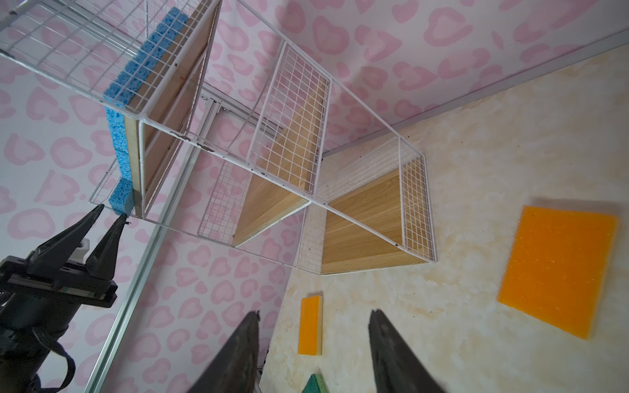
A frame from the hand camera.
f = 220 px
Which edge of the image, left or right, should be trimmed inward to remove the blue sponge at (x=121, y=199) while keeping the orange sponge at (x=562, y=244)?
left
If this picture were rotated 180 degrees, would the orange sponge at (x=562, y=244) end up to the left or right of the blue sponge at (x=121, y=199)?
left
